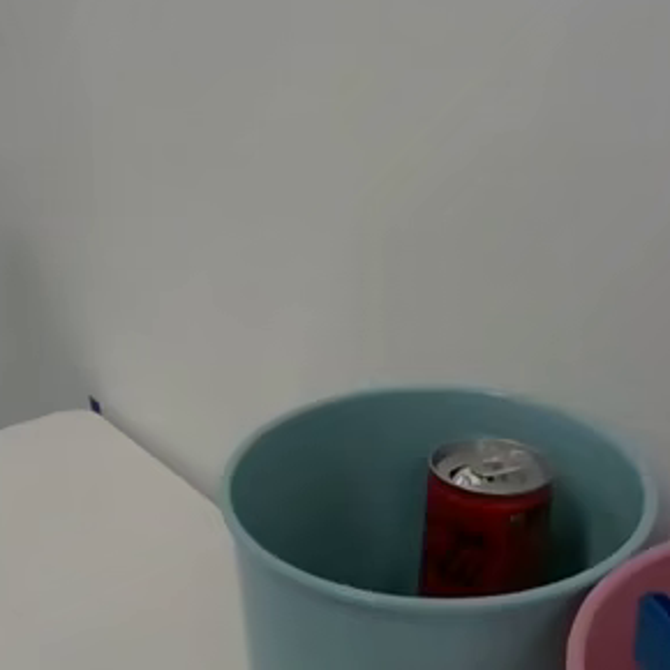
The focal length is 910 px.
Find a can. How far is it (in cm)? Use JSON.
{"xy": [484, 516], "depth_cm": 36.4}
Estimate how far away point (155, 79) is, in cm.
66.7
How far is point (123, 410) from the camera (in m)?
0.90
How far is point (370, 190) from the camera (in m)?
0.50
